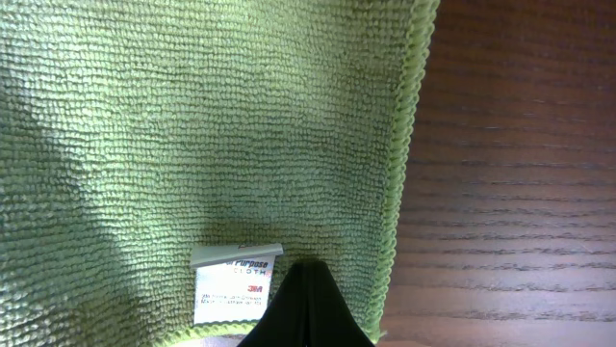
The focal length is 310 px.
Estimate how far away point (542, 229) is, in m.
0.111
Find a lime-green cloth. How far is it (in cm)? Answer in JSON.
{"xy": [206, 120], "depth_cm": 7.8}
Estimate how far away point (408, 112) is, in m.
0.085
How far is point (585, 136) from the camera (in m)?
0.106
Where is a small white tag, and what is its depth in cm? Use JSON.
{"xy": [232, 287], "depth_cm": 8.9}
